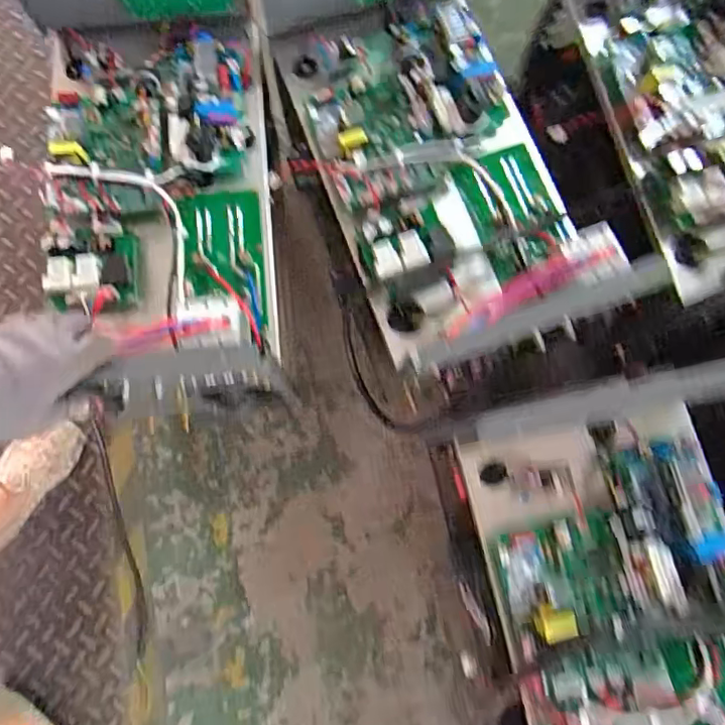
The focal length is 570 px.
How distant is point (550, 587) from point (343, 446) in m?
0.417

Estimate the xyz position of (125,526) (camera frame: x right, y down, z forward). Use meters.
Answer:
(-0.367, 0.253, 0.883)

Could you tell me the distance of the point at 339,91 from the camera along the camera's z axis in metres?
0.620

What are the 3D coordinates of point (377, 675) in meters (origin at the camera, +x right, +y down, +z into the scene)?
(0.021, 0.454, 0.859)

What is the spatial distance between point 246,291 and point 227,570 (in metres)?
0.475

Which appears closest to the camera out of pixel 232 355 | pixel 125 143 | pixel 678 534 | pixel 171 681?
pixel 232 355

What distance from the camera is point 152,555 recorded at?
877mm

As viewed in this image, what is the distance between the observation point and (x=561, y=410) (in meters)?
0.570

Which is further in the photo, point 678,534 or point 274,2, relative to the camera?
point 274,2

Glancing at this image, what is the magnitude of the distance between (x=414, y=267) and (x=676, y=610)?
39.7 centimetres

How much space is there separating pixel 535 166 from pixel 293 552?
643 mm

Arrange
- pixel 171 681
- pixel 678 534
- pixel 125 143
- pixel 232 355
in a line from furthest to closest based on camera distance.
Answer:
pixel 171 681
pixel 125 143
pixel 678 534
pixel 232 355

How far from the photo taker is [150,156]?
1.999 feet

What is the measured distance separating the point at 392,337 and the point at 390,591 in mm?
448

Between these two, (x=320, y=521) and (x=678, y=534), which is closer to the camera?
(x=678, y=534)

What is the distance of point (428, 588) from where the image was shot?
2.839ft

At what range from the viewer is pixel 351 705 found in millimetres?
854

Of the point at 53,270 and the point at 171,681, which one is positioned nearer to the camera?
the point at 53,270

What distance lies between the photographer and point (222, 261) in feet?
2.033

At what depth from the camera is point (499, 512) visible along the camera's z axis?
0.609m

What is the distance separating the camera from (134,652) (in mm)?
856

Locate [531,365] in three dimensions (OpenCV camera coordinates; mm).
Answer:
(209, 2, 709)

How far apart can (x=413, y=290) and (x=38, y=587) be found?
728 millimetres
